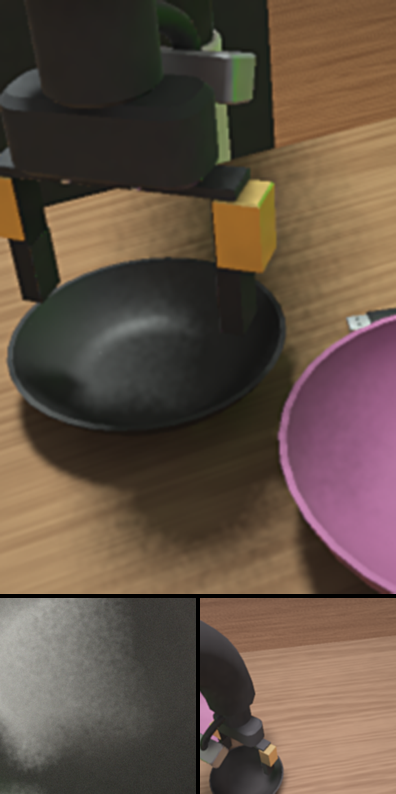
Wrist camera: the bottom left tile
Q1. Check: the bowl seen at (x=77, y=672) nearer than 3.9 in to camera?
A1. No.

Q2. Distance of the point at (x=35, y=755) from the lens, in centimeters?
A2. 16.1 cm.

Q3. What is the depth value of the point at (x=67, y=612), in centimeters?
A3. 13.7 cm.

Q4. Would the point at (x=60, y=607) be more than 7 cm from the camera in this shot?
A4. Yes.

